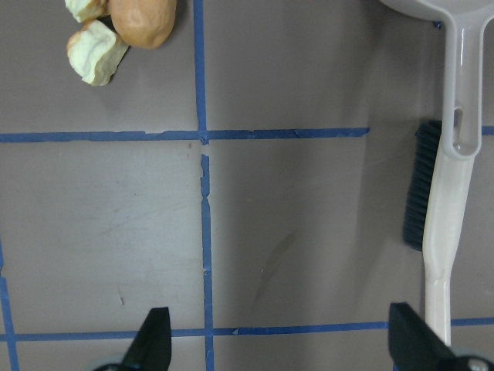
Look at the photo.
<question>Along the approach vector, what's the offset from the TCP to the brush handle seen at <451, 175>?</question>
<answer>22.0 centimeters</answer>
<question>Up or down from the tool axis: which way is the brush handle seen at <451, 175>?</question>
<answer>Up</answer>
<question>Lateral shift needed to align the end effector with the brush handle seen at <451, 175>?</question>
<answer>Right 19.7 centimeters</answer>
